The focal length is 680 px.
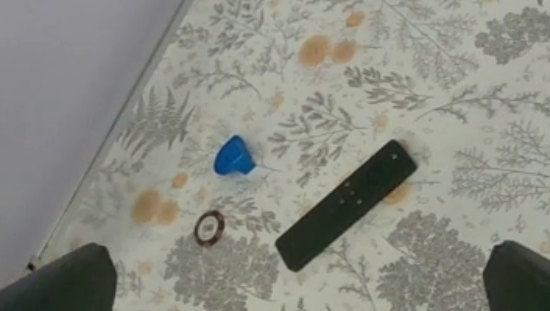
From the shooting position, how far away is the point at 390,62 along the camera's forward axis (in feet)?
2.163

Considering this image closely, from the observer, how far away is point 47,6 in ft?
2.875

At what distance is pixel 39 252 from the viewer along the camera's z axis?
0.914m

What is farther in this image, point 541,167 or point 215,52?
point 215,52

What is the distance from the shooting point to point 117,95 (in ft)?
3.170

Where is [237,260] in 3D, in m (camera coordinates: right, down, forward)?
(-0.036, 0.105, 0.671)

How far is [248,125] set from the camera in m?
0.742

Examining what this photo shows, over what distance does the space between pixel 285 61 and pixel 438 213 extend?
27.1cm

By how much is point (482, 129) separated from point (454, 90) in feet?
0.168

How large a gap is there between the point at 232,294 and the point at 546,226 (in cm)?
30.2

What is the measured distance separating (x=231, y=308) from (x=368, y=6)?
0.340 metres

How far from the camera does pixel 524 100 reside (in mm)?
556

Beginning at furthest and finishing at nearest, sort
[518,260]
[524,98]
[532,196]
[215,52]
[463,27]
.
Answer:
[215,52] > [463,27] > [524,98] > [532,196] > [518,260]

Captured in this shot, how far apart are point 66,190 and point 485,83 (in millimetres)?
605

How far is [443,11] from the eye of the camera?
0.646m

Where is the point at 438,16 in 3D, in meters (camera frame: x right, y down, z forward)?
(0.158, -0.134, 0.647)

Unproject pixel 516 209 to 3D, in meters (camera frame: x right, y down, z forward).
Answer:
(0.190, 0.042, 0.522)

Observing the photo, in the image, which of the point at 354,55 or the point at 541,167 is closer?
the point at 541,167

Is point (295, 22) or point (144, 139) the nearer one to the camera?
point (295, 22)

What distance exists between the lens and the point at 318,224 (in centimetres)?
61.8

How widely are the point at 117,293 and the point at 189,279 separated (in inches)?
4.19

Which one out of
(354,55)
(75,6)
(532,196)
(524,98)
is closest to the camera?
(532,196)

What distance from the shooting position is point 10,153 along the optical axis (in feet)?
2.944
